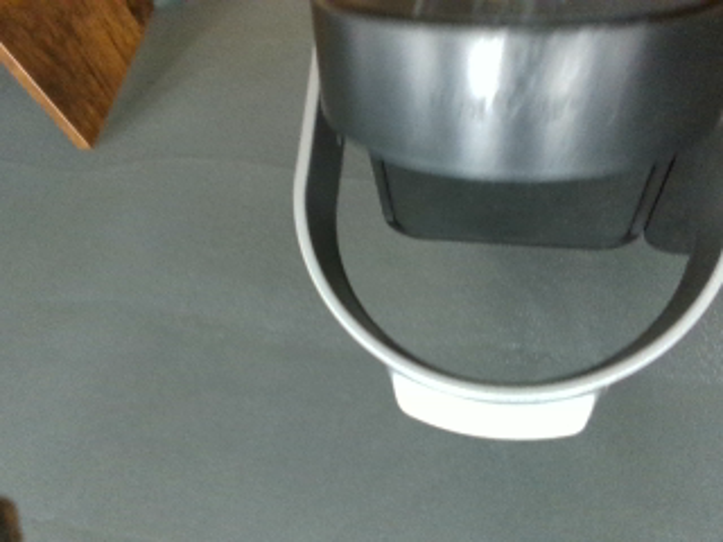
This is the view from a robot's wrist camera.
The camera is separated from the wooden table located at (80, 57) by 55.9 cm.
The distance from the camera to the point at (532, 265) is 43.7 cm.
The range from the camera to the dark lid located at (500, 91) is 14.1 cm.
